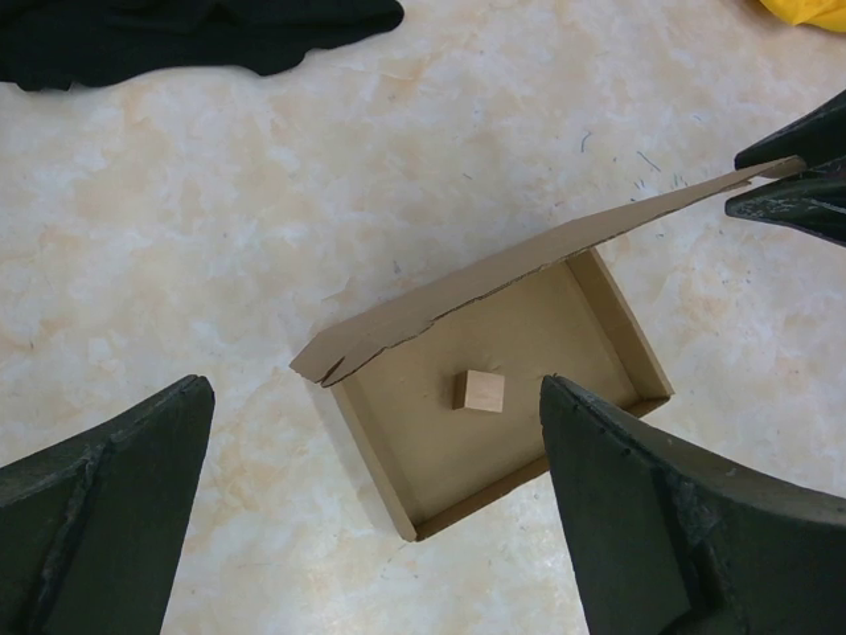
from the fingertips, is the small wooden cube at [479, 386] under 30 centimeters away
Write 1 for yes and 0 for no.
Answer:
1
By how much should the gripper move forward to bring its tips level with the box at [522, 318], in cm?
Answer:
17.8
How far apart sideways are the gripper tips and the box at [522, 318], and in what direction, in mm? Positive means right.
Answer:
+104
